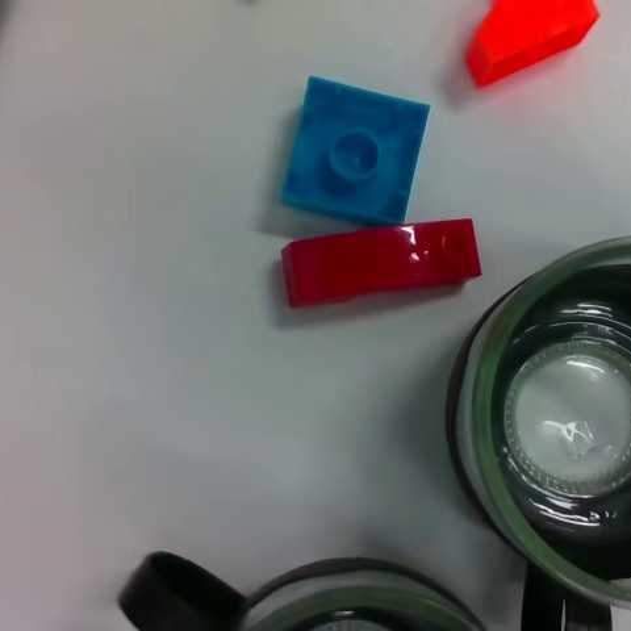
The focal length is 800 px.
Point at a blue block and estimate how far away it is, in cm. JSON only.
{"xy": [358, 150], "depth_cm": 20.6}
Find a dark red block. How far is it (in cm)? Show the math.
Pixel: (379, 260)
Endpoints: (284, 275), (477, 248)
Size in pixels = √((477 - 284)² + (275 - 248)²) = 195 px
Actual size ≈ 5.0 cm
Depth = focal length · actual size / size in pixels = 800 · 5.0 / 195 = 20.5 cm
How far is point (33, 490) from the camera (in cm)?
20.4
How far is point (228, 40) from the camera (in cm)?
21.8
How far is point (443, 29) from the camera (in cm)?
22.1
